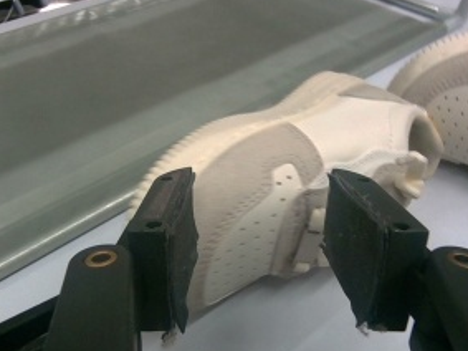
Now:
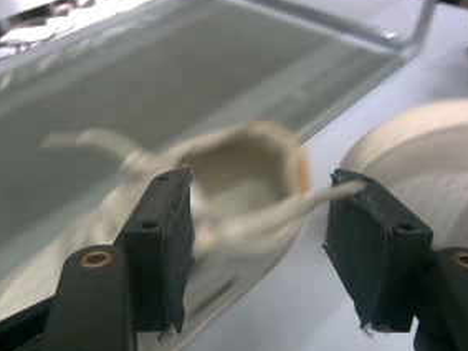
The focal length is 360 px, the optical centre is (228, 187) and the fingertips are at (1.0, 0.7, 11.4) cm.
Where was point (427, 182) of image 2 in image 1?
out of view
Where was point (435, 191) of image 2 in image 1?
out of view
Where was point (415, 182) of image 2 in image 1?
[459, 91]
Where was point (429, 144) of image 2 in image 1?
out of view
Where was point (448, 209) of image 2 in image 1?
out of view
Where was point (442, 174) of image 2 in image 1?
out of view
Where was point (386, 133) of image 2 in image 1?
[432, 54]
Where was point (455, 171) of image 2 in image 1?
out of view
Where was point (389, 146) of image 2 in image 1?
[436, 62]
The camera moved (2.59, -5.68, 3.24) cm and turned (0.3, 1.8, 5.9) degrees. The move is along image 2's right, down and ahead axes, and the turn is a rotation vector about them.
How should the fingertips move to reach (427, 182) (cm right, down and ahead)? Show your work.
Same point in image 1: out of view, so can't triangulate
Estimated depth: about 15.3 cm
Right of the camera = (x - centre x) * depth / focal length = (427 - 228) * 15.3 / 360 = 8.5 cm
Down from the camera = (y - centre y) * depth / focal length = (182 - 187) * 15.3 / 360 = -0.2 cm
Offset = (right, down, depth) - fingertips = (8.5, -0.2, 15.3) - (1.0, 0.7, 11.4) = (7.5, -0.9, 3.9) cm
Between the fingers? no
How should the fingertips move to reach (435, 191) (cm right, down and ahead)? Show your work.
Same point in image 1: out of view, so can't triangulate
Estimated depth: about 15.2 cm
Right of the camera = (x - centre x) * depth / focal length = (435 - 228) * 15.2 / 360 = 8.7 cm
Down from the camera = (y - centre y) * depth / focal length = (191 - 187) * 15.2 / 360 = 0.2 cm
Offset = (right, down, depth) - fingertips = (8.7, 0.2, 15.2) - (1.0, 0.7, 11.4) = (7.7, -0.5, 3.8) cm
Between the fingers? no
